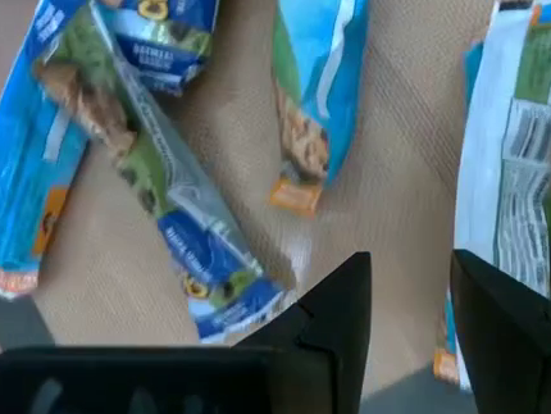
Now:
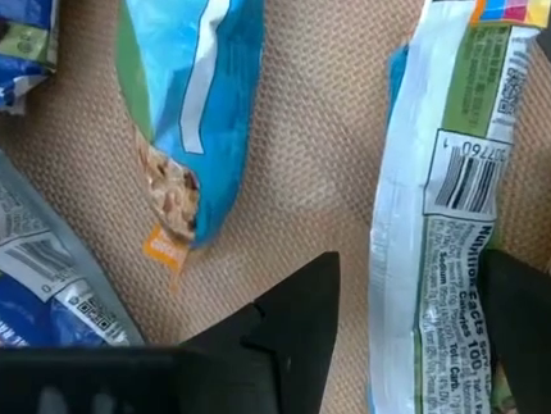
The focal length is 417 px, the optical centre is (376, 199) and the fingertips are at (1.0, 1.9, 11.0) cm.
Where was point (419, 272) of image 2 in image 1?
[497, 206]
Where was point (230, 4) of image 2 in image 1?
[354, 11]
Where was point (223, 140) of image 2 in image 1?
[341, 111]
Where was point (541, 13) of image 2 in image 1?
out of view
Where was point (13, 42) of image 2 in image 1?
[189, 41]
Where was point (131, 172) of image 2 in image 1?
[262, 143]
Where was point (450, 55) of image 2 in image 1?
[517, 46]
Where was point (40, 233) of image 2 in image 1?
[192, 185]
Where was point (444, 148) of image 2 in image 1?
[516, 110]
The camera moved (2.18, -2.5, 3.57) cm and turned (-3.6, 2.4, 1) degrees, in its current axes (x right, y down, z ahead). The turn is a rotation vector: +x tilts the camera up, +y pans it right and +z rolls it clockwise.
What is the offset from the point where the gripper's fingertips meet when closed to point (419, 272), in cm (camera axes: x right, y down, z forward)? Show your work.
Match in image 1: (497, 206)
Lens distortion: small
Corrected for the turn = (497, 206) rotated by (3.6, -2.4, -1) degrees = (478, 178)
Parallax in y = 178 - 272 = -94 px
Pixels from centre = 178 - 199 = -21 px
Depth = (focal length * move down - pixels from centre * move ahead) / parallax = (417 * (-2.5) - (-21) * 3.57) / (-94) = (-1042.5 - (-74.97)) / (-94) = -967.53 / (-94) = 10.3 cm
Right of the camera = (x - centre x) * depth / focal length = (419 - 376) * 10.3 / 417 = 1.1 cm
Down from the camera = (y - centre y) * depth / focal length = (272 - 199) * 10.3 / 417 = 1.8 cm
From the fingertips = (right, down, depth) - fingertips = (1.1, 1.8, 10.3) - (1.0, 1.9, 11.0) = (0.1, -0.1, -0.7) cm
Between the fingers? yes
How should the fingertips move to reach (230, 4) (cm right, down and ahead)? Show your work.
Match in image 1: (354, 11)
Lens distortion: small
Corrected for the turn = (354, 11) rotated by (3.6, -2.4, -1) degrees = (332, -22)
Parallax in x = 332 - 230 = 102 px
Pixels from centre = 332 - 376 = -44 px
Depth = (focal length * move right - pixels from centre * move ahead) / parallax = (417 * 2.18 - (-44) * 3.57) / 102 = (909.06 - (-157.08)) / 102 = 1066.14 / 102 = 10.5 cm
Right of the camera = (x - centre x) * depth / focal length = (230 - 376) * 10.5 / 417 = -3.7 cm
Down from the camera = (y - centre y) * depth / focal length = (4 - 199) * 10.5 / 417 = -4.9 cm
From the fingertips = (right, down, depth) - fingertips = (-3.7, -4.9, 10.5) - (1.0, 1.9, 11.0) = (-4.7, -6.8, -0.5) cm
Between the fingers? no
